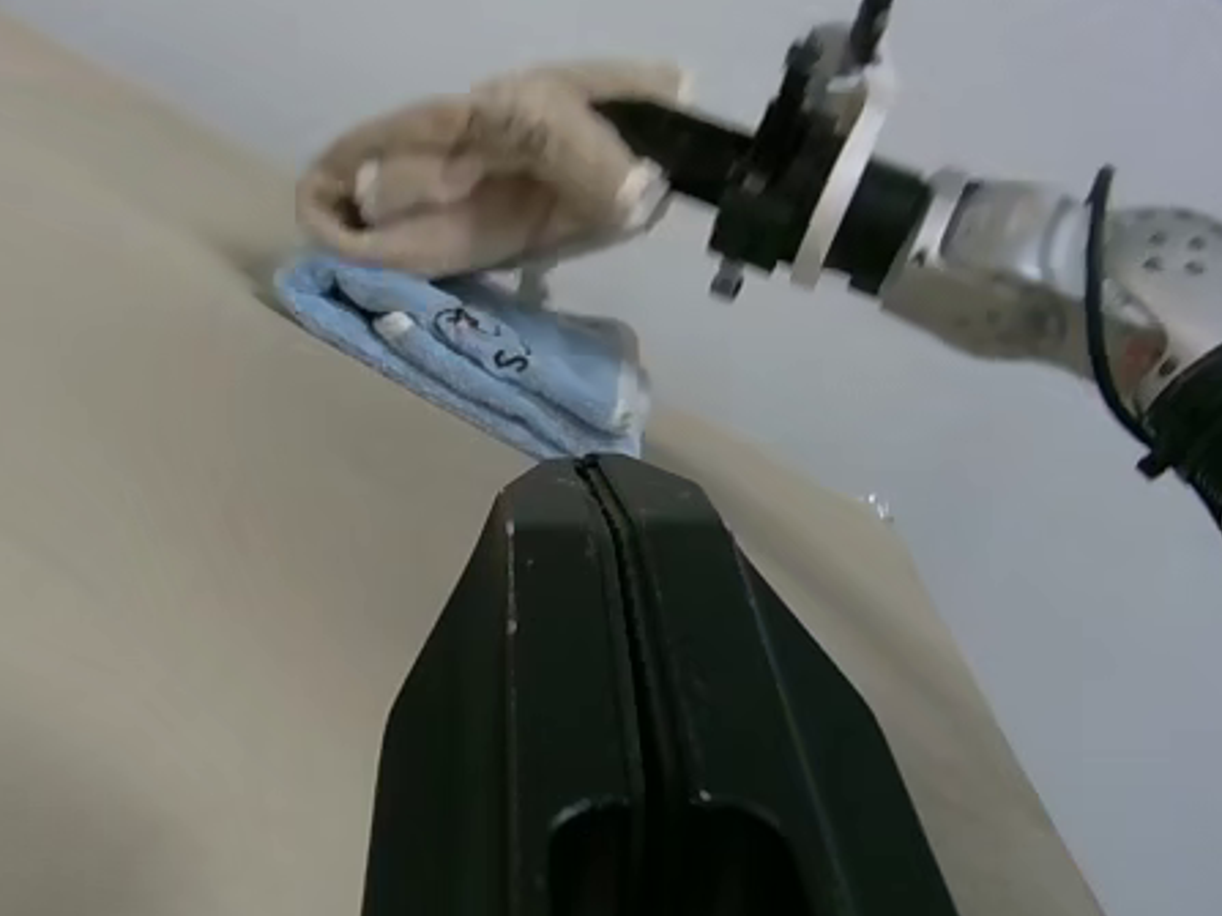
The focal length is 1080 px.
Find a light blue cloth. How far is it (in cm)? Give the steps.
Position in the image: (553, 384)
Edge pixels: (277, 291), (646, 412)
Apparent size = √((646 − 277)² + (412 − 291)²) = 388 px
True size ≈ 15.5 cm
Depth = focal length × true size ÷ apparent size = 1080 × 15.5 ÷ 388 = 43.1 cm
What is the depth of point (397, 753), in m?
0.065
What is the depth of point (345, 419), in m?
0.361
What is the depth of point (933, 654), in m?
0.438
